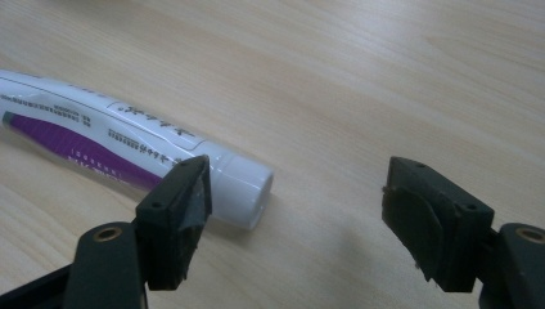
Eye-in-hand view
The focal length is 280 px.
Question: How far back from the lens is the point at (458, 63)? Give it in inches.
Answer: Somewhere near 6.7 inches.

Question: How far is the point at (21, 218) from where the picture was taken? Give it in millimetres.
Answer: Around 130 millimetres.

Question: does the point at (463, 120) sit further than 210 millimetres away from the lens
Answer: No

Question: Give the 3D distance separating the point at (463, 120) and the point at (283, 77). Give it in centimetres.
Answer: About 10.3 centimetres apart.

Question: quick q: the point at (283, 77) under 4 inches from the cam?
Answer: No

